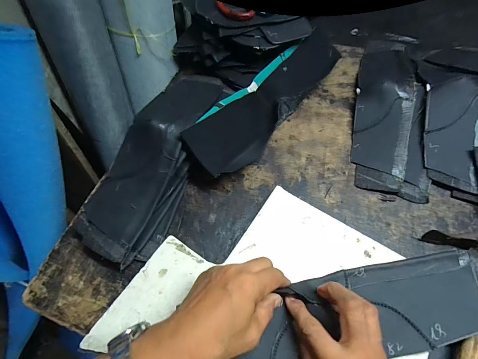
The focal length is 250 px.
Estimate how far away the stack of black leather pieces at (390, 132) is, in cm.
41.8
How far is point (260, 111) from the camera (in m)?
0.38
